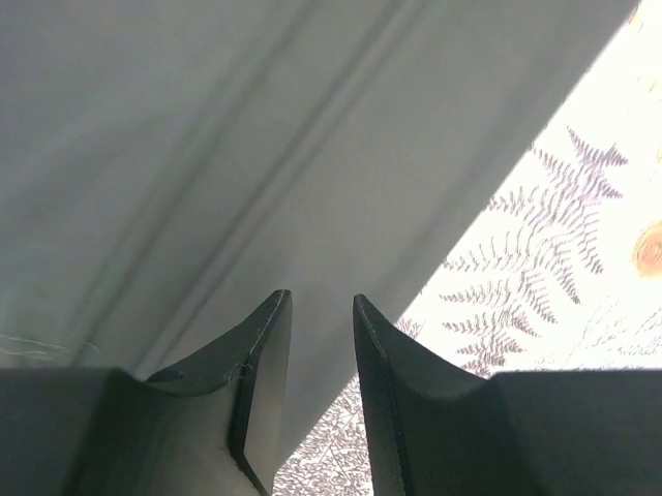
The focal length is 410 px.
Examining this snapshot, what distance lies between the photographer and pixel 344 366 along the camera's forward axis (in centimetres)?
22.5

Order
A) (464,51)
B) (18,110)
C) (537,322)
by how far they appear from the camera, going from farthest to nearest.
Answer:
(537,322), (464,51), (18,110)

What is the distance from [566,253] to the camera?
230 millimetres

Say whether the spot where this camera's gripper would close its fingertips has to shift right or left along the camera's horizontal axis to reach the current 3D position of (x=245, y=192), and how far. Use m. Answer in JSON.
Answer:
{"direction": "left", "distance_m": 0.035}

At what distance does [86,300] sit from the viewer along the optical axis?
0.626ft

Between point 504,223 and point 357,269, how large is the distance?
0.084 meters

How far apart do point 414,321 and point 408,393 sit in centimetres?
17.0

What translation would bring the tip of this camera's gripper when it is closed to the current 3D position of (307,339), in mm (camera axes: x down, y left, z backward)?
(29, 7, -67)

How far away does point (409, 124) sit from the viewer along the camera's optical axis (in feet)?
0.636

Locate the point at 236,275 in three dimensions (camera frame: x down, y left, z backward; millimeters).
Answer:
(12, 43, -200)

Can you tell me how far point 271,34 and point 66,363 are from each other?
18.3 cm

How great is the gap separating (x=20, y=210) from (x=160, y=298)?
71 millimetres

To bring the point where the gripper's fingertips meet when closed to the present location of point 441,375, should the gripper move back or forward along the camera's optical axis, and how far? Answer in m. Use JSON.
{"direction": "back", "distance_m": 0.075}

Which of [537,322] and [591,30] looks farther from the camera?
[537,322]

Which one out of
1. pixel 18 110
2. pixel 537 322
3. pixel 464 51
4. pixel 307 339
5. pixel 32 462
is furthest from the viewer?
pixel 537 322

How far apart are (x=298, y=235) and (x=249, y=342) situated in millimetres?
110

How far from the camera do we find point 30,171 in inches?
6.75

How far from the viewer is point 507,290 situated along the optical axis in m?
0.230

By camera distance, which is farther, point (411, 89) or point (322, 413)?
point (322, 413)

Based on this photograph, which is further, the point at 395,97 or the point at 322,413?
the point at 322,413

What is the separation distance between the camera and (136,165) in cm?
17.8

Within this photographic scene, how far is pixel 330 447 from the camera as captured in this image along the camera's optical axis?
0.788 feet

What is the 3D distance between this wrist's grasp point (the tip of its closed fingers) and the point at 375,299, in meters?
0.074

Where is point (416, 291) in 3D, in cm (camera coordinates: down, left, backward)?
(2.2, -5.1, -22.0)

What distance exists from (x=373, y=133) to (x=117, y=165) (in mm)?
117

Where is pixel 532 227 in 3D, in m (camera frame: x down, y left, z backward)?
(-0.013, -0.115, -0.222)

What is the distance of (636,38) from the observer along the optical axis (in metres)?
0.202
